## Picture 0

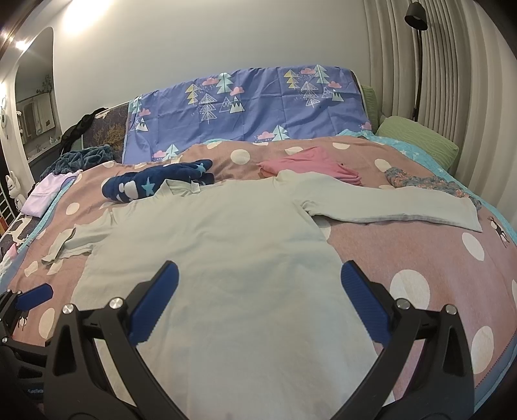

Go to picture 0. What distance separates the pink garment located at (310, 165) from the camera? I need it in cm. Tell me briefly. I'd estimate 54.9 cm.
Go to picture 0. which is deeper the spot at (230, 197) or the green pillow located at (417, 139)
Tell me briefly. That would be the green pillow located at (417, 139).
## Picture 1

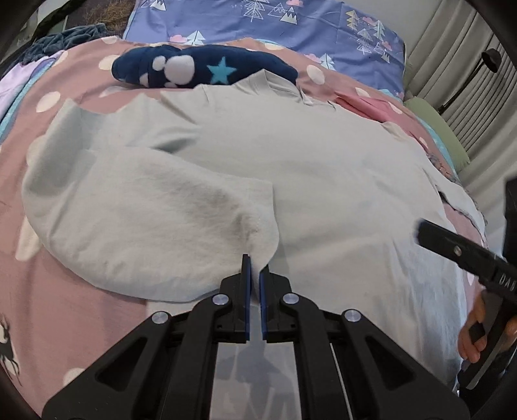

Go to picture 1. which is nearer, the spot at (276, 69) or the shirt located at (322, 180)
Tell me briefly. The nearer one is the shirt located at (322, 180).
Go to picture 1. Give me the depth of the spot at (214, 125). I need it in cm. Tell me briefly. That's 20.1 cm.
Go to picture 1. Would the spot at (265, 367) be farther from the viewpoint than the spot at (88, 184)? no
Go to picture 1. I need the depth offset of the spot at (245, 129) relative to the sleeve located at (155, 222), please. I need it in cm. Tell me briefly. 8.1 cm behind.
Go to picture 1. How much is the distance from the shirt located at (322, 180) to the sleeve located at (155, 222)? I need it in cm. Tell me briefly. The distance is about 16.3 cm.
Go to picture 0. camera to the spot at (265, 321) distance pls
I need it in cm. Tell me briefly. Depth: 19.1 cm.
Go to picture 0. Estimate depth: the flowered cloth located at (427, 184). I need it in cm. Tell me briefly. Roughly 41.3 cm from the viewpoint.
